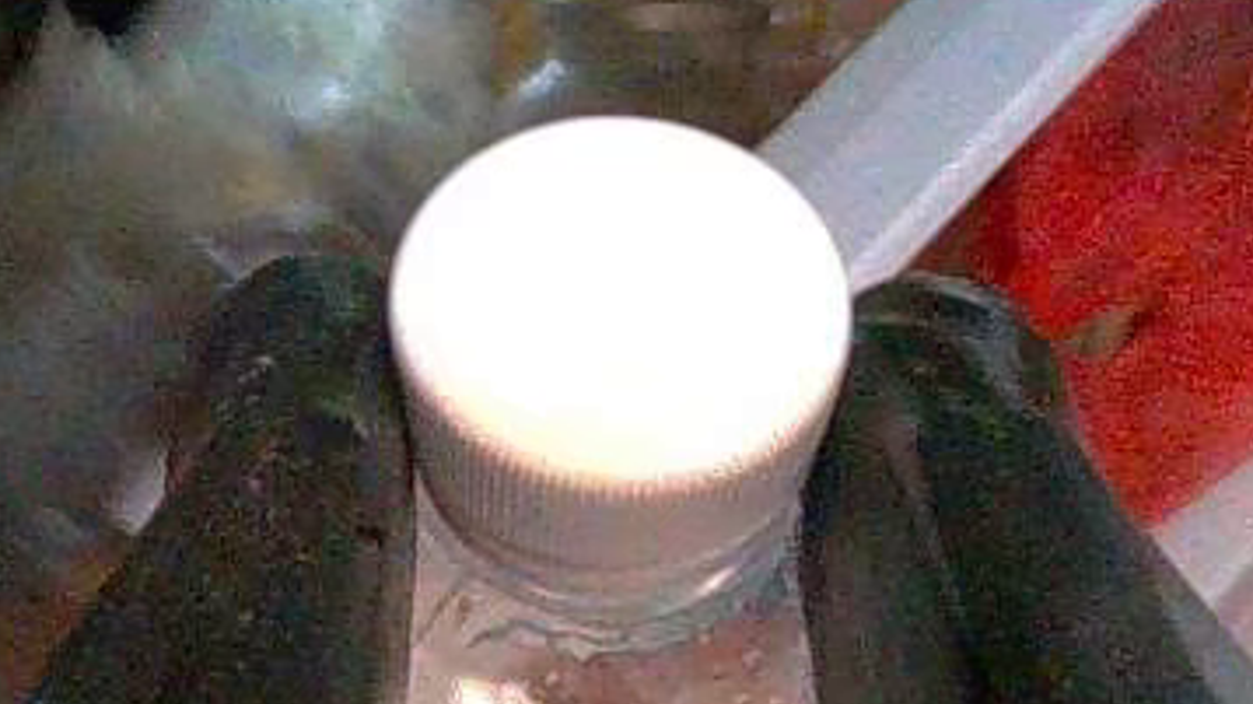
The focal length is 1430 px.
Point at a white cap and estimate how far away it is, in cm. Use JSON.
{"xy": [617, 299], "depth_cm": 8.5}
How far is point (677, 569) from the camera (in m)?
0.088
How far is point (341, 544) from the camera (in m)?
0.069
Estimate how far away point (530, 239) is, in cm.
8.7
